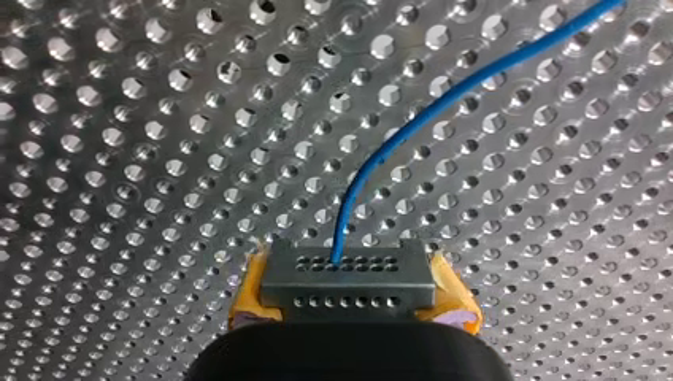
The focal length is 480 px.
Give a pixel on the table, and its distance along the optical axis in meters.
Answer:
(119, 159), 0.216 meters

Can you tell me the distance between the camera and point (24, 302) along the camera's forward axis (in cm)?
28.8

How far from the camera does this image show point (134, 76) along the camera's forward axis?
18.9 centimetres

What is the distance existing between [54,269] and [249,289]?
0.663 ft

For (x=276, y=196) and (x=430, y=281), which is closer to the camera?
(x=430, y=281)

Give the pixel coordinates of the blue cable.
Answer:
(413,126)

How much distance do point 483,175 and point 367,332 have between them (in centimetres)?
15.1

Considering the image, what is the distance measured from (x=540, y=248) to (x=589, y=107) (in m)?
0.081

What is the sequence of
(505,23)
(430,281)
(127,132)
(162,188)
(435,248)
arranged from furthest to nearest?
(435,248), (162,188), (127,132), (505,23), (430,281)

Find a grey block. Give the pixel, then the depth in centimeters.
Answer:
[346,275], 11.4 centimeters

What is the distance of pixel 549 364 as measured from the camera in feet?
1.033

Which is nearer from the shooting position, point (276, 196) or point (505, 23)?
point (505, 23)

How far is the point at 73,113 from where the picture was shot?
0.659 ft

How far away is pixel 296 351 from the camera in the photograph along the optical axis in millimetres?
78

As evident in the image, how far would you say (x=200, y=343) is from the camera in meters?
0.311

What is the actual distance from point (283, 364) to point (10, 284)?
0.272 metres

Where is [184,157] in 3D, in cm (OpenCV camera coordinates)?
(-6.9, -2.1, 21.4)

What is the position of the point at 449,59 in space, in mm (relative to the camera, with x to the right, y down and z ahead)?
(42, -54, 180)

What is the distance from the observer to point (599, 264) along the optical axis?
0.823ft

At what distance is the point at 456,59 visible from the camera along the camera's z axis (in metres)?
0.180
